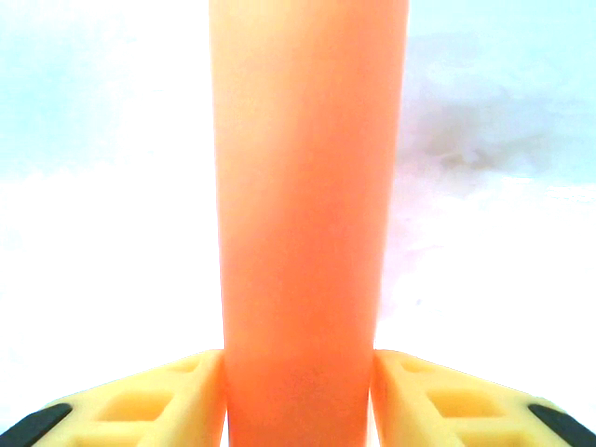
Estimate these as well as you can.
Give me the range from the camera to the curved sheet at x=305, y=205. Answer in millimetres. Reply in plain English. In camera coordinates, the curved sheet at x=305, y=205 has a depth of 74 millimetres.
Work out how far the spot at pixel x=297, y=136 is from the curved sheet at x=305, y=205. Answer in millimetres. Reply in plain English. The distance from the spot at pixel x=297, y=136 to the curved sheet at x=305, y=205 is 14 millimetres.
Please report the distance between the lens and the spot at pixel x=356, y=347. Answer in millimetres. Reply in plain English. Measured from the camera, the spot at pixel x=356, y=347 is 86 millimetres away.
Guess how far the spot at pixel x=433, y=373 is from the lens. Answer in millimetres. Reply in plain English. The distance between the lens and the spot at pixel x=433, y=373 is 74 millimetres.
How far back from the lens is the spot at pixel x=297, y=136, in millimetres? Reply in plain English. The spot at pixel x=297, y=136 lies at roughly 70 millimetres from the camera.
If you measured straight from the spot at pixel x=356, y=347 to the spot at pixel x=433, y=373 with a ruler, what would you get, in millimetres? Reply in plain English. The spot at pixel x=356, y=347 and the spot at pixel x=433, y=373 sit about 18 millimetres from each other.
